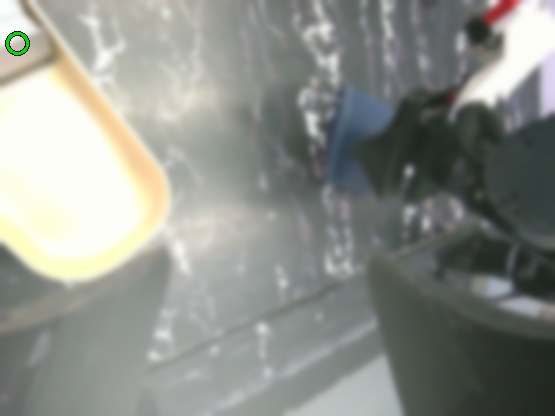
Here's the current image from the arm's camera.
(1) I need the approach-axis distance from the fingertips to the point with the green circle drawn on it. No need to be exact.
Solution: Close to 10 centimeters.
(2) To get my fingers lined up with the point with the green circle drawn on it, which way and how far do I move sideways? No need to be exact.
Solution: Around 14 centimeters to the left.
